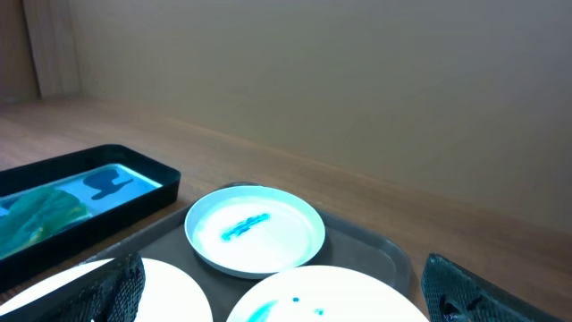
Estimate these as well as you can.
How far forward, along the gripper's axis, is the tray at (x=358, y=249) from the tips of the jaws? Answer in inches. 9.4 in
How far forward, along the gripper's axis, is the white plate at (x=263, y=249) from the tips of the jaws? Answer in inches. 8.4 in
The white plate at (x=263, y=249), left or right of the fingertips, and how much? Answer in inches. left by 1.1 in
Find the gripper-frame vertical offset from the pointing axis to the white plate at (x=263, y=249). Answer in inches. down by 7.2 in
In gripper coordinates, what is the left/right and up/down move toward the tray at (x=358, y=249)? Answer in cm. right by 10.1 cm and down by 20.5 cm
